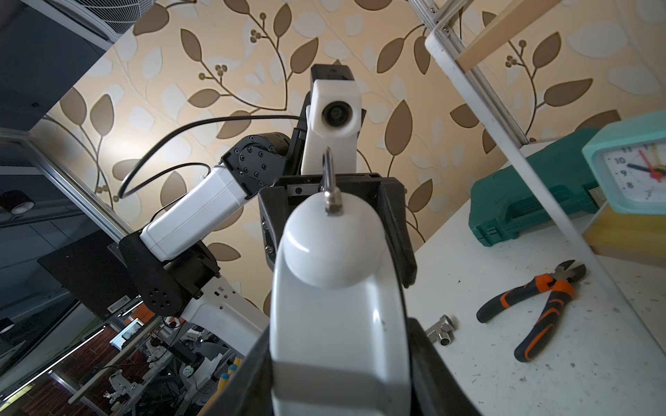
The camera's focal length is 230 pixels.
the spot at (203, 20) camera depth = 64.9 centimeters
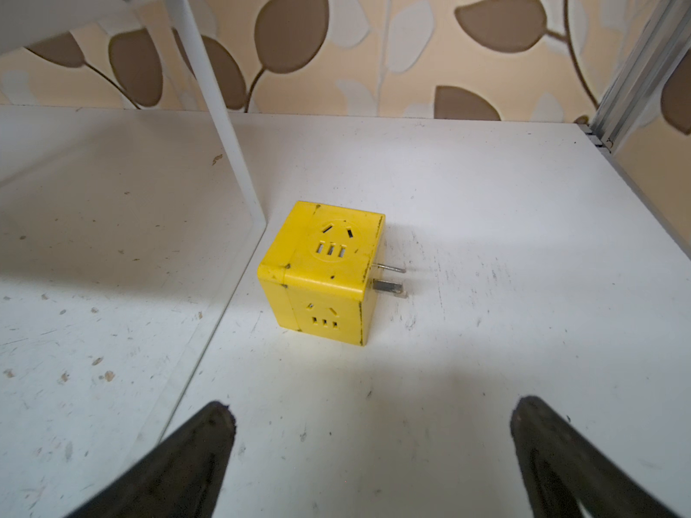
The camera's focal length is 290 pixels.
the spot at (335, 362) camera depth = 18.2 centimeters
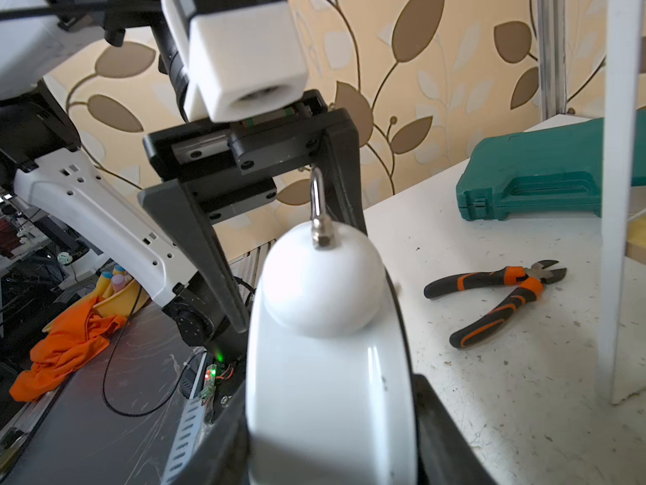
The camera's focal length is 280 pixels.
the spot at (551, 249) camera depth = 35.5 centimeters
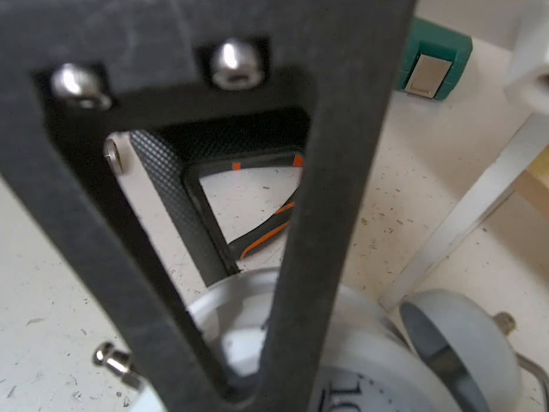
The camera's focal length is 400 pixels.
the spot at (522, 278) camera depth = 32.9 centimeters
